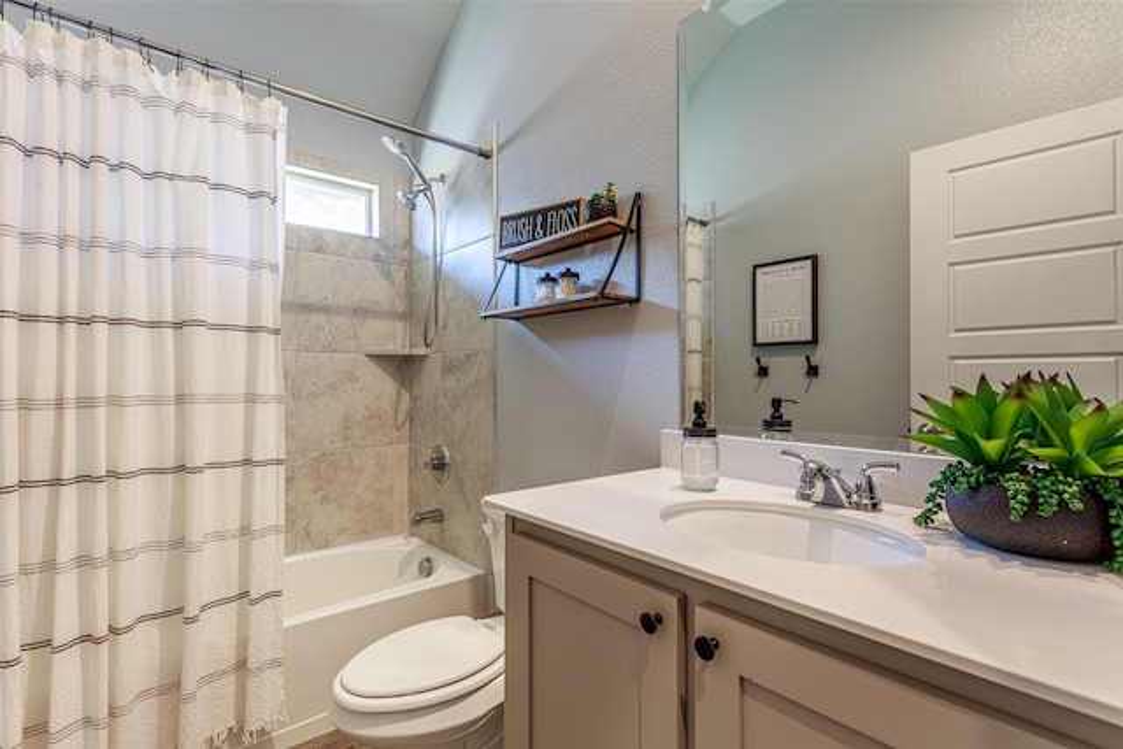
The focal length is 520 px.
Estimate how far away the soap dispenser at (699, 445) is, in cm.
112.6
